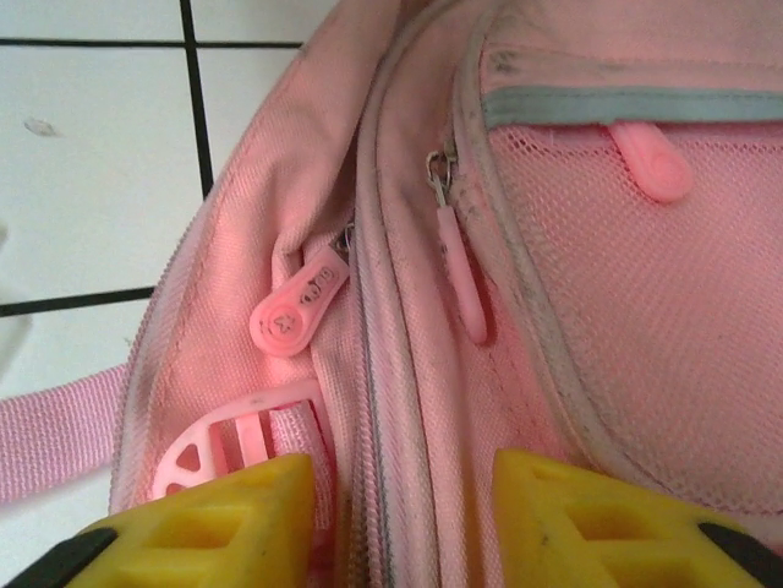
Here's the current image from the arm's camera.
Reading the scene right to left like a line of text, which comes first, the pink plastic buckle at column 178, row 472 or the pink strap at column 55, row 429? The pink plastic buckle
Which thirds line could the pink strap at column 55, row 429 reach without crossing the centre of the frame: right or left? Left
